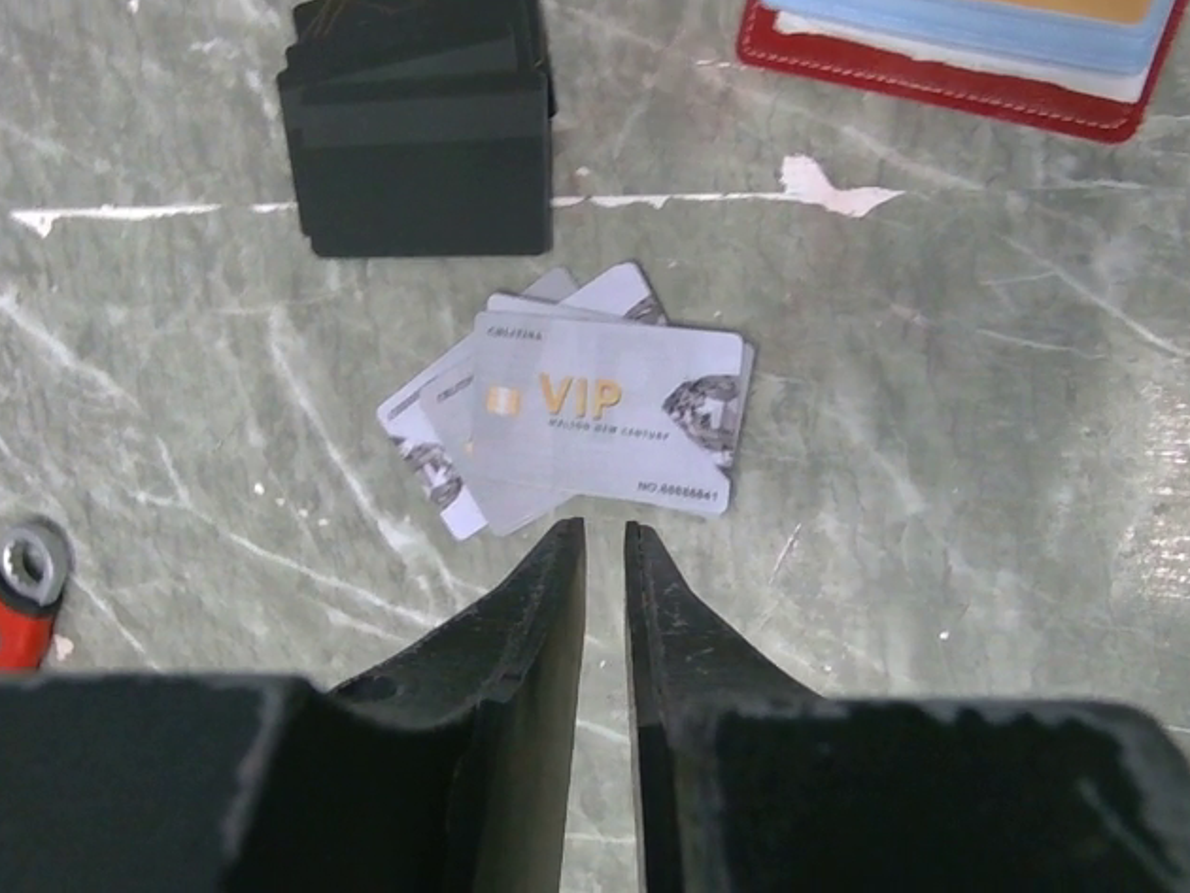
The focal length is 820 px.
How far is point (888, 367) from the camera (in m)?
0.229
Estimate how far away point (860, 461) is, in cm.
23.5
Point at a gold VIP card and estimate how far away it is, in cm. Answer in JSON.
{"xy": [609, 401], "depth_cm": 25.1}
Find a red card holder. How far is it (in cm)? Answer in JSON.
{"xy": [1009, 99], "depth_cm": 20.3}
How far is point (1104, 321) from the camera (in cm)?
21.1
